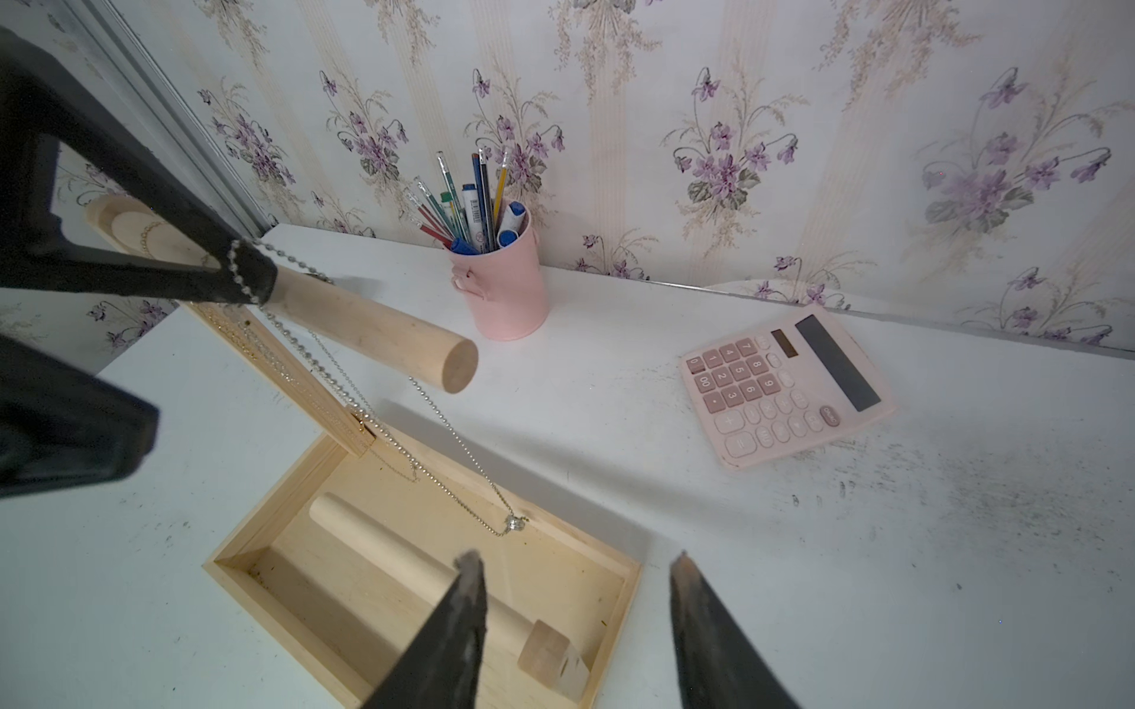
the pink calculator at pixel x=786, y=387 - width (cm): 14.9
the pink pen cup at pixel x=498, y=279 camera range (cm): 39.2
